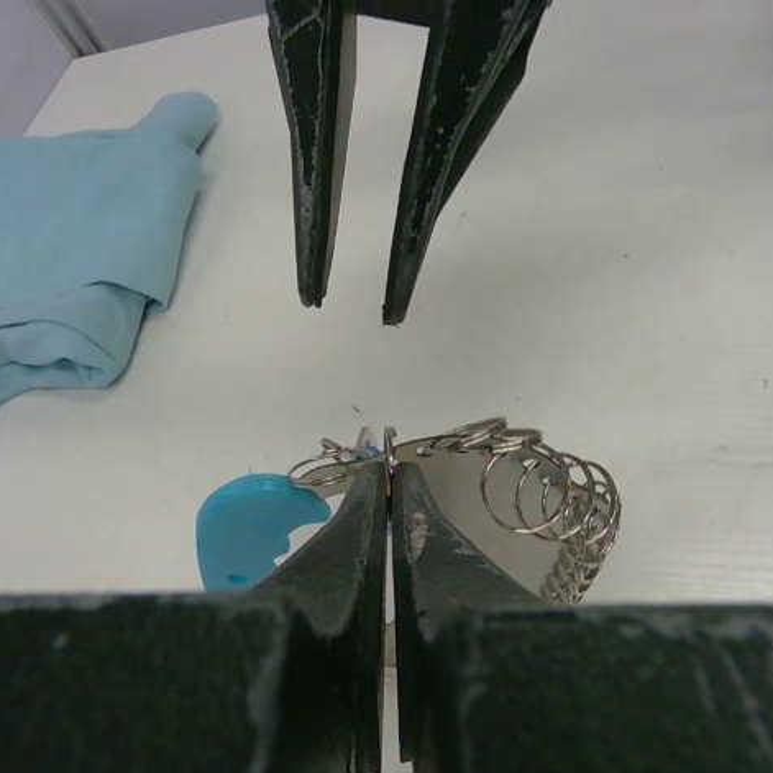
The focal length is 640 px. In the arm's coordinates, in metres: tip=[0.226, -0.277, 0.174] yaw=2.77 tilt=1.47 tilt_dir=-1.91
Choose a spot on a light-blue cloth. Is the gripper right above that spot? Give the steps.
Light-blue cloth: pixel (35, 246)
Spot straight below the gripper: (516, 628)
Gap right in the picture ≈ -0.314 m
Gap up in the picture ≈ 0.285 m
Picture right, in the arm's axes = (cos(yaw), sin(yaw)) = (cos(2.77), sin(2.77)) = (-0.932, 0.363)
Picture up, in the arm's axes = (-sin(yaw), cos(yaw)) = (-0.363, -0.932)
Move = gap right * picture right + gap up * picture up = -0.314 * (-0.932, 0.363) + 0.285 * (-0.363, -0.932) = (0.189, -0.380) m
Goal = tip + move = (0.226, -0.277) + (0.189, -0.380) = (0.415, -0.657) m
Distance to move = sqrt(0.189^2 + (-0.380)^2) = 0.424 m
Lined up (within 0.02 m)? 0.424 >= 0.02, so no
